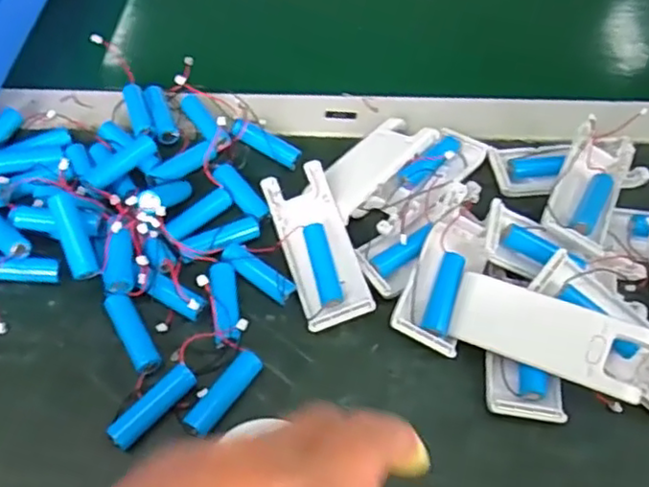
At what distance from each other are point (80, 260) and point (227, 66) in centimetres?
62.0

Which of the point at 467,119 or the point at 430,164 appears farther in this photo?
the point at 467,119

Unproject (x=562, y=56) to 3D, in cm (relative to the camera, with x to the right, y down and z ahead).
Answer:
(34.1, -26.9, 93.0)

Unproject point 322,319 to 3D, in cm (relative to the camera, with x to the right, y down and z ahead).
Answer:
(-0.1, 4.3, 36.7)

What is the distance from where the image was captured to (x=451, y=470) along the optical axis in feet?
1.091

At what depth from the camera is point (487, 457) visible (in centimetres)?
33.5

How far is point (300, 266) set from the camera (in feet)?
1.263

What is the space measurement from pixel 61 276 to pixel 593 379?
30.0 centimetres

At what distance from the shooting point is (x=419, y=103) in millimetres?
474

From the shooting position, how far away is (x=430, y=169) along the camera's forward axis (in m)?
0.428

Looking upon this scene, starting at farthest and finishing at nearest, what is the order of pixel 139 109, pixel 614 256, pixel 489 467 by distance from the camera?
pixel 139 109
pixel 614 256
pixel 489 467

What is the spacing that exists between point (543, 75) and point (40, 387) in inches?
32.77

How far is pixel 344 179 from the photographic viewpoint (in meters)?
0.417

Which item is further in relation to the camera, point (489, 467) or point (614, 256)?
point (614, 256)

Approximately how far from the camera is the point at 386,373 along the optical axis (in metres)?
0.360

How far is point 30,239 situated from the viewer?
0.377 metres

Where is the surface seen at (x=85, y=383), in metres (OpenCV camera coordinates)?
(-0.128, 0.076, 0.345)

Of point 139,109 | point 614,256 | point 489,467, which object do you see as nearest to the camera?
point 489,467

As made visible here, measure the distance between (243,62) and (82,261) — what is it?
63.6cm

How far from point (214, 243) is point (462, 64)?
0.682m

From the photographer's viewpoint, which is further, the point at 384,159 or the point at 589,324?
the point at 384,159

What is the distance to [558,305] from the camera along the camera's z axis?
34.7 centimetres

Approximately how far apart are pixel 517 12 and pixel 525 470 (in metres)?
0.758
